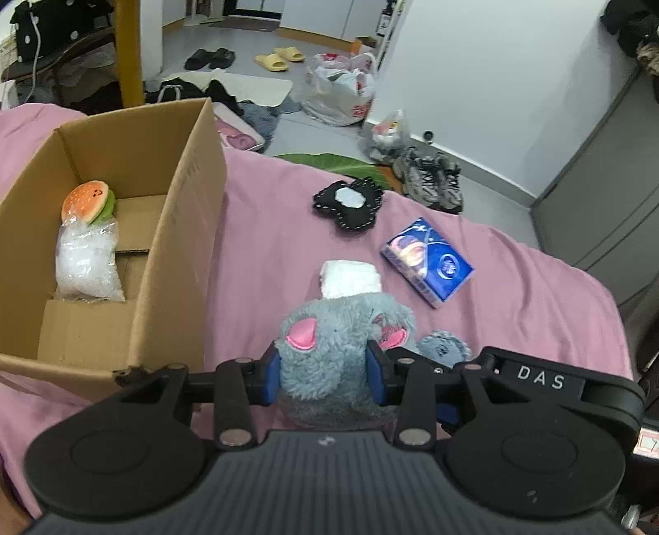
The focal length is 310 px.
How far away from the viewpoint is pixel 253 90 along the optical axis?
1219 mm

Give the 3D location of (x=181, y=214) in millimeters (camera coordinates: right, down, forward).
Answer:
(-71, -30, 138)

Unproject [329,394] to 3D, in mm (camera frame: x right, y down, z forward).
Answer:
(2, 53, 128)

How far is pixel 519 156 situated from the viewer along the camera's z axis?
107.6cm

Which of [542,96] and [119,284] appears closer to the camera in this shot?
[119,284]

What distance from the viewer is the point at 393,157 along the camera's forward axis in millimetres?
1076

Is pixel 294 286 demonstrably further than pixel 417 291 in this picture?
No

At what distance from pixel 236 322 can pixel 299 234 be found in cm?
9.6

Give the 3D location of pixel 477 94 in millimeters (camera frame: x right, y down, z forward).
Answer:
(590, -697, 923)

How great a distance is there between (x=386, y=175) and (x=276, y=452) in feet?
3.692

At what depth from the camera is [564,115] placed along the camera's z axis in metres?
0.837

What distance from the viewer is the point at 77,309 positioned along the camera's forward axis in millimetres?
176

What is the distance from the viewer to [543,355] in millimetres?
247

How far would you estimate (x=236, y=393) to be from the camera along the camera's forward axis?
80mm

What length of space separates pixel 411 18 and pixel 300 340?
1.147 metres

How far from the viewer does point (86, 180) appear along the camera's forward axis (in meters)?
0.216

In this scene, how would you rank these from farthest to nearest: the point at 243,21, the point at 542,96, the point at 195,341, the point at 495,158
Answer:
the point at 243,21 → the point at 495,158 → the point at 542,96 → the point at 195,341

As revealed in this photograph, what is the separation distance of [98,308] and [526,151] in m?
1.471

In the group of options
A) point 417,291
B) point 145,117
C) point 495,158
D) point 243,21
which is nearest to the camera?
point 145,117

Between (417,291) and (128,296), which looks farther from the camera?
(417,291)

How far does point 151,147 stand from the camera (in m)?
0.208

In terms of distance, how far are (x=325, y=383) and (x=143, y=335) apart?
0.077m
